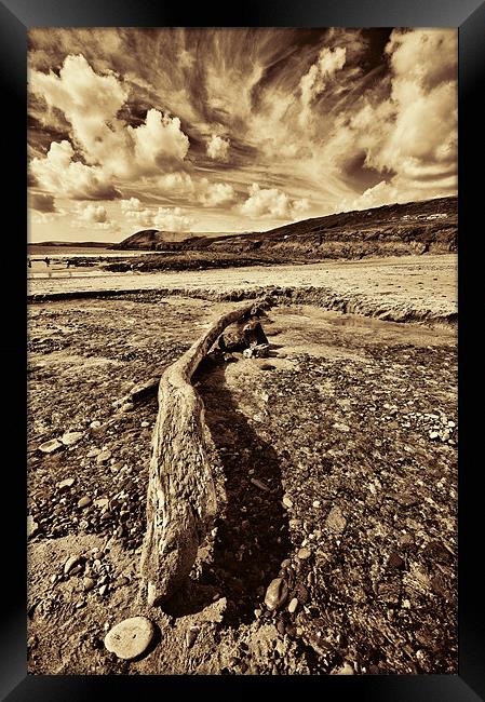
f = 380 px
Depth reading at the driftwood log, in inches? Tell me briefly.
Estimated at 45.5 in.
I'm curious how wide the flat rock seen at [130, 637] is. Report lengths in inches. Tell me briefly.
About 4.1 in.
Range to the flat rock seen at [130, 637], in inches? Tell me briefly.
The camera is 42.1 in from the flat rock seen at [130, 637].
